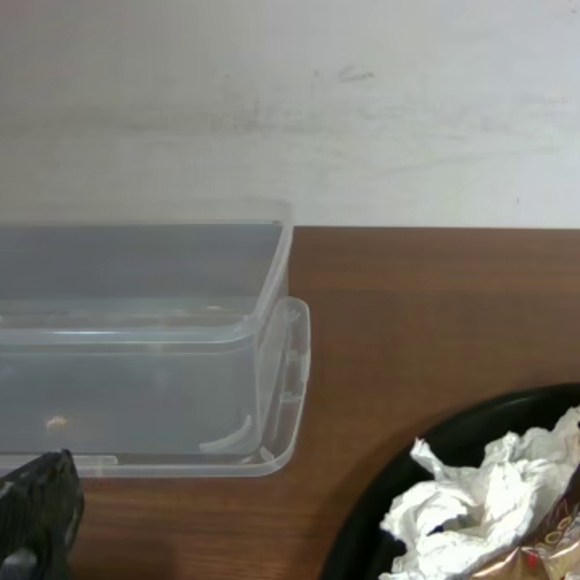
In the tool frame, the up-or-down offset from the tool line to the paper seen at (498, 493) is 0.114 metres down.
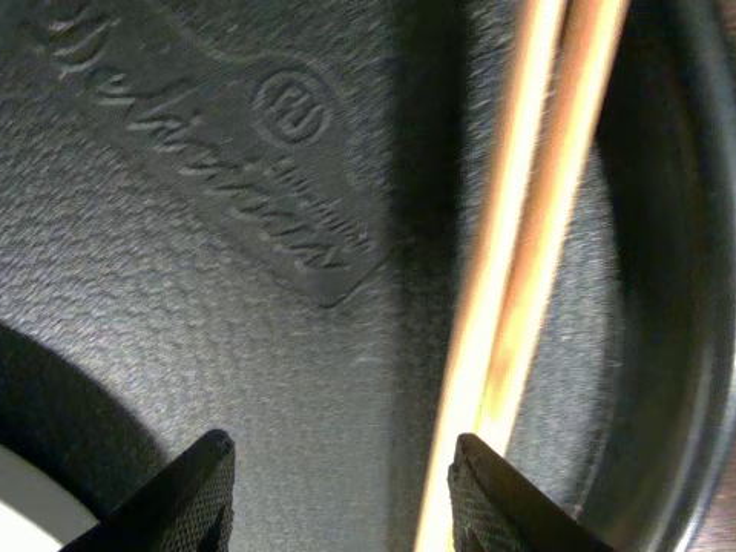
In the tool frame, the up-or-down offset from the tool line to the chopsticks seen at (526, 262) is 0.031 metres up.
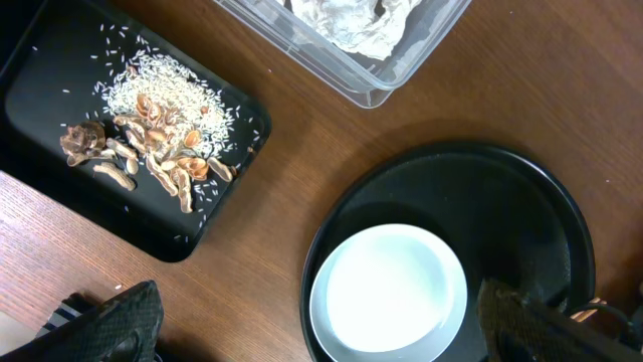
In the tool frame, the up-or-down offset from the tool line to the flat black tray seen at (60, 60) is 0.038 metres up.
